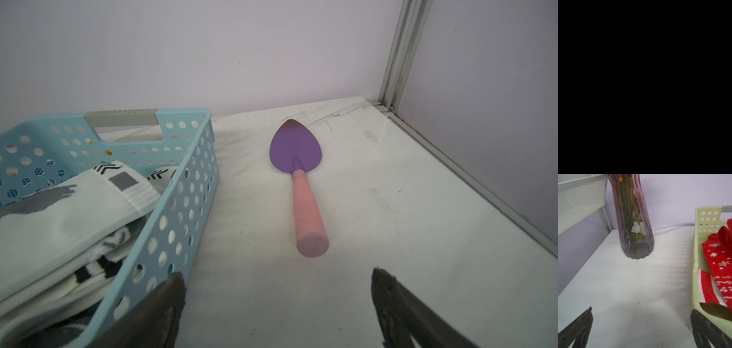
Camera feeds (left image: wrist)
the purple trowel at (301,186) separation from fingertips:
12 cm
